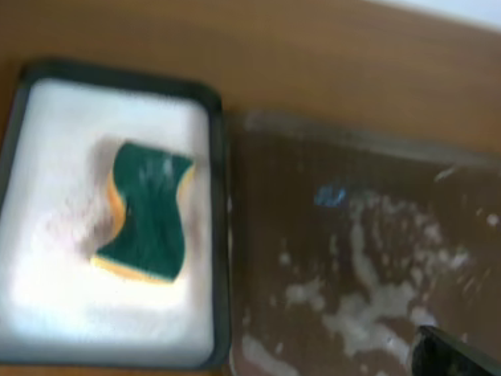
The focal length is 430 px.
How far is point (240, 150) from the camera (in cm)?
44.4
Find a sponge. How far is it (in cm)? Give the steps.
Location: (142, 254)
Endpoints: (110, 206), (181, 221)
Size in the image = sqrt((181 - 110)^2 + (221 - 206)^2) = 73 px
Real size: about 6.1 cm
Depth = focal length * real size / size in the image = 430 * 6.1 / 73 = 35.9 cm
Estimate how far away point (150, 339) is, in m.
0.321
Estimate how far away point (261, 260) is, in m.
0.390
